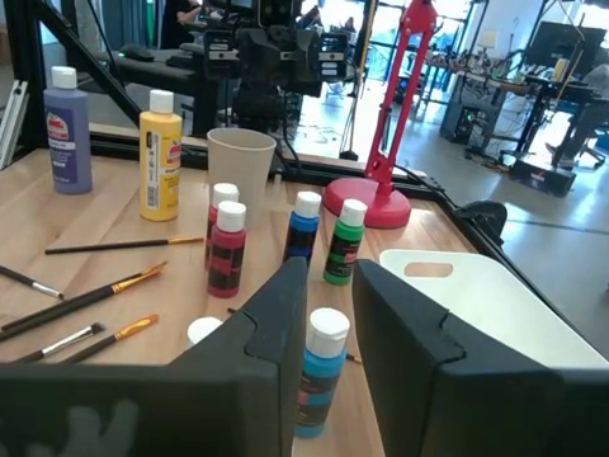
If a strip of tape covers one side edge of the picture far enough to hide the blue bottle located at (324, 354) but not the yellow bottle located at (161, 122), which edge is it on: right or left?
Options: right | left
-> right
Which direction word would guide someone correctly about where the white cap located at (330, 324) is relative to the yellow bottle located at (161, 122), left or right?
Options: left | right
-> right
